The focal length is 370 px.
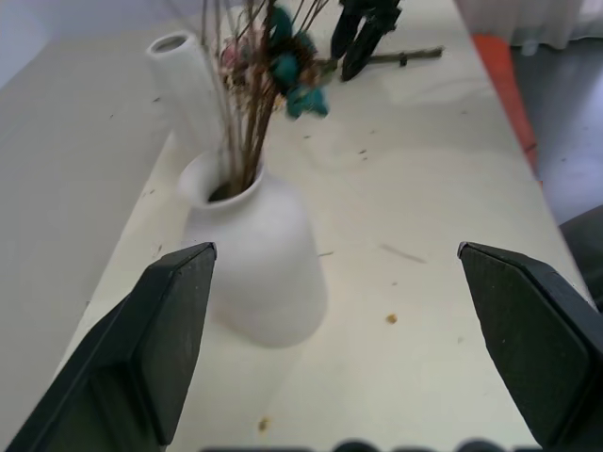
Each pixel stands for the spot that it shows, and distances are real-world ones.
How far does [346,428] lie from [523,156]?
0.934 feet

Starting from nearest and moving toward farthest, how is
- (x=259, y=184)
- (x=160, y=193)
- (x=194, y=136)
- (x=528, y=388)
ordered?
(x=528, y=388) → (x=259, y=184) → (x=194, y=136) → (x=160, y=193)

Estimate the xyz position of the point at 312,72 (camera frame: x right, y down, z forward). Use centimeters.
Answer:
(0.5, -6.6, 15.7)

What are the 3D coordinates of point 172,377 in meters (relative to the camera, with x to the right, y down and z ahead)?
(-0.025, 0.029, 0.072)

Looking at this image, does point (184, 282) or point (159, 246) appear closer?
point (184, 282)

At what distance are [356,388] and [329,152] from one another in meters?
0.238

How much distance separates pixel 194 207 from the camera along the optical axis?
0.186 meters

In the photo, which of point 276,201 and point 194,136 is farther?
point 194,136

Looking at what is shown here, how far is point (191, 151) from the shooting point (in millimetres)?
349

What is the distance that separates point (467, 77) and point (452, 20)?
0.146m

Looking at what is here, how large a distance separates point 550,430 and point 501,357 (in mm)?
18

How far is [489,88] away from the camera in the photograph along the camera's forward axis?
41.2 cm

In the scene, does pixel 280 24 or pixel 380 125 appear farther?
pixel 380 125

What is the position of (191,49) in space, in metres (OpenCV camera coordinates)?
(-0.087, -0.141, 0.291)

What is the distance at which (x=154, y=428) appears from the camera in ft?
0.221

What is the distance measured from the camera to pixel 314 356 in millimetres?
261

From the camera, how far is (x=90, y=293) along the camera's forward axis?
33.1 centimetres

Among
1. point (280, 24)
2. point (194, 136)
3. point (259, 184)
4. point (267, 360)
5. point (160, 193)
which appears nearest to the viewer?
point (280, 24)

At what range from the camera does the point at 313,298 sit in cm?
25.7

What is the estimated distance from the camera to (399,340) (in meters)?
0.257

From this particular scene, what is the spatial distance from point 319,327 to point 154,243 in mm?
183

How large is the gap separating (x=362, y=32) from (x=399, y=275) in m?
0.307

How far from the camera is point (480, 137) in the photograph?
14.49 inches
